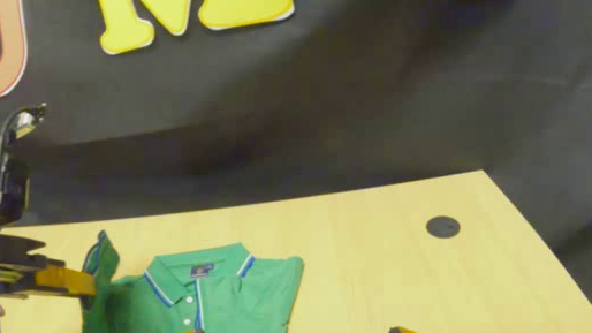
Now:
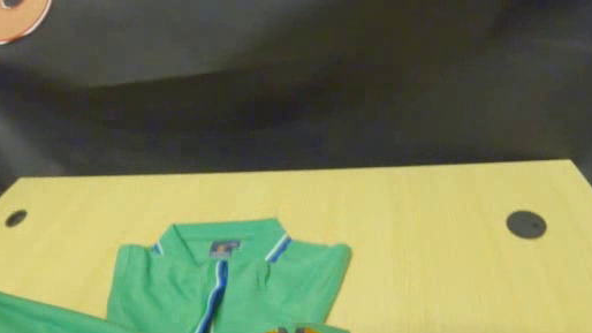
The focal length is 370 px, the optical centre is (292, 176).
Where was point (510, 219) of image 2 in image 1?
[429, 224]
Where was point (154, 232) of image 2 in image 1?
[141, 264]
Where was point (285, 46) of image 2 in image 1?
[232, 102]
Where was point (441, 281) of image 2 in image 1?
[378, 277]
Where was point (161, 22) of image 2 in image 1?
[127, 85]
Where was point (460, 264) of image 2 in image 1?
[391, 263]
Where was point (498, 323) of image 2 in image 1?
[427, 302]
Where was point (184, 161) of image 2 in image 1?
[153, 203]
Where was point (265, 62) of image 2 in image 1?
[217, 116]
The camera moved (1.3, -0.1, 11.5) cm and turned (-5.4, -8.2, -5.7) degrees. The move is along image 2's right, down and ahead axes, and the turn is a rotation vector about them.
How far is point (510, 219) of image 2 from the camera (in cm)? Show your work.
Match in image 1: (429, 224)
Lens distortion: too large to triangulate
Depth ≈ 40.1 cm
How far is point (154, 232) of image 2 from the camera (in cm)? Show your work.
Match in image 1: (141, 264)
Lens distortion: too large to triangulate
Depth ≈ 47.9 cm
